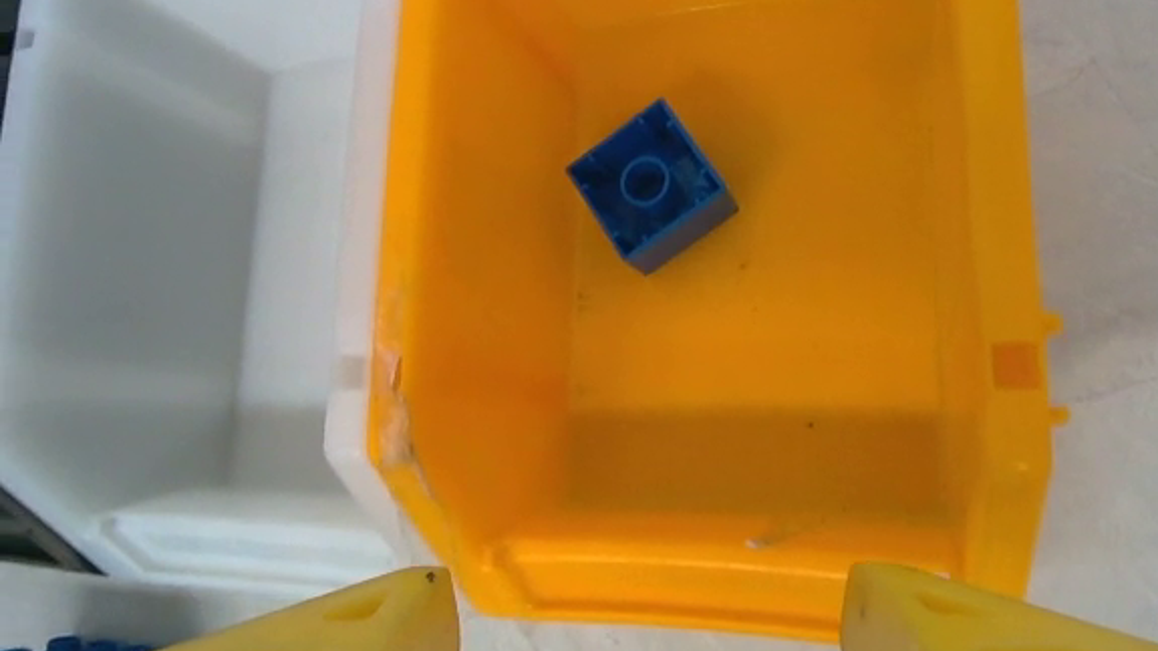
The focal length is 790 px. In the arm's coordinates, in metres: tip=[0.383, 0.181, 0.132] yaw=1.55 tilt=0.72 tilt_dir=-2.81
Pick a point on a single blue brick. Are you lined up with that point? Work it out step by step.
Single blue brick: at (649, 184)
Going straight down, the gripper lands at: (751, 551)
Gap right in the image ≈ -0.028 m
Gap up in the image ≈ 0.090 m
Image right, in the arm's axes = (cos(yaw), sin(yaw)) = (cos(1.55), sin(1.55)) = (0.021, 1.000)
Image up, in the arm's axes = (-sin(yaw), cos(yaw)) = (-1.000, 0.021)
Move = gap right · image right + gap up · image up = -0.028 · (0.021, 1.000) + 0.090 · (-1.000, 0.021) = (-0.091, -0.026) m
Target = tip + move = (0.383, 0.181) + (-0.091, -0.026) = (0.292, 0.155) m
Distance to move = √((-0.091)² + (-0.026)²) = 0.095 m
Lined up (within 0.02 m)? 0.095 ≥ 0.02, so no
